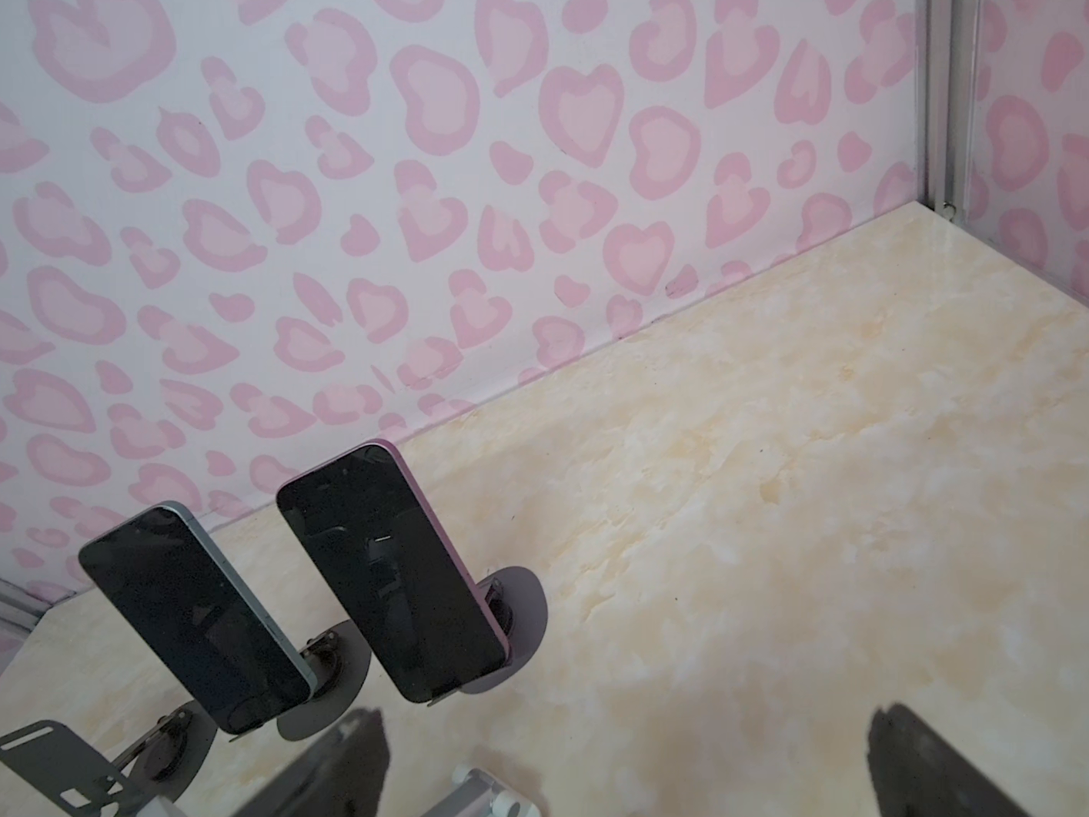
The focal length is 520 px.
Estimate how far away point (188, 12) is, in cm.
37.3
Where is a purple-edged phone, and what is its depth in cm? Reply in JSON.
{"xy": [358, 511], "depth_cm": 27.9}
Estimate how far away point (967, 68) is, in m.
0.436
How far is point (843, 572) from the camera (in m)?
0.298
